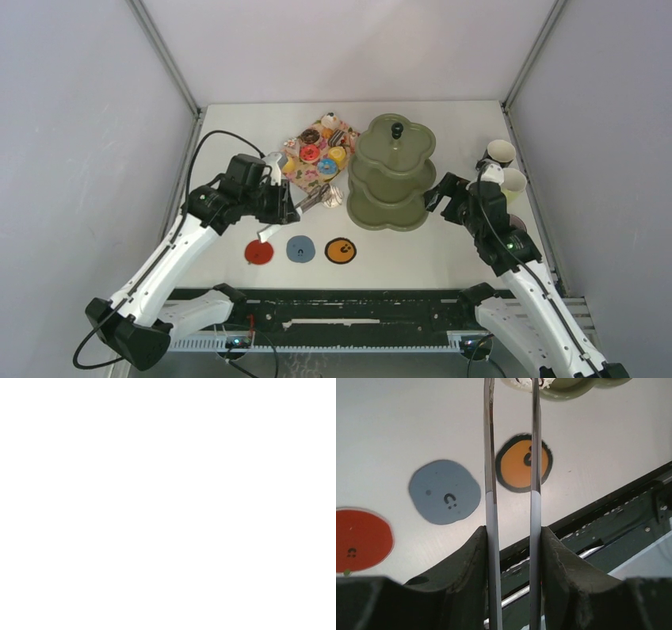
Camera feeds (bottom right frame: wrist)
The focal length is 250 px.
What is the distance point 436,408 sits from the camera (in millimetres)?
302

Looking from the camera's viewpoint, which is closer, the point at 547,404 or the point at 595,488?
the point at 547,404

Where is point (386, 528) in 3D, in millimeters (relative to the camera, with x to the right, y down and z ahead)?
(-143, 30, 313)

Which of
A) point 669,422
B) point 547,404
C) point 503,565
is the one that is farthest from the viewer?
point 669,422

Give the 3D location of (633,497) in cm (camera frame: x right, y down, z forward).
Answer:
(24.2, -1.2, 45.0)

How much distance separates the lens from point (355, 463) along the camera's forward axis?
11.28 inches

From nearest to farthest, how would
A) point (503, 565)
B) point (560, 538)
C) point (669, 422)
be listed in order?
point (503, 565) < point (560, 538) < point (669, 422)

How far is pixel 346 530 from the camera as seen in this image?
298 millimetres

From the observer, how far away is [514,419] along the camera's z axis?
1.111 feet

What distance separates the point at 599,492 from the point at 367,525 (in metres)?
0.351

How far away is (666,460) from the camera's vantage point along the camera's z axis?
1.519ft

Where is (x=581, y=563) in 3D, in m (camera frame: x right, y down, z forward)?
(0.028, 0.021, 0.088)

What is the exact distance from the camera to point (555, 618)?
64 mm

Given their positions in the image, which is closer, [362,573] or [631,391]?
[362,573]

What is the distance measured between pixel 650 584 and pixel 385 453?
1.027 ft

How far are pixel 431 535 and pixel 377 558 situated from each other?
0.225 feet

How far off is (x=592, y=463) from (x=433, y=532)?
0.270m

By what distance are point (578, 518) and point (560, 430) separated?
15.3 centimetres

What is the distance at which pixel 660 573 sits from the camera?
0.537m

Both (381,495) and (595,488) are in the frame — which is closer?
(381,495)

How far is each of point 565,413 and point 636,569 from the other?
1.172 feet

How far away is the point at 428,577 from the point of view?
0.251 ft

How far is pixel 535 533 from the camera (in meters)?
0.129
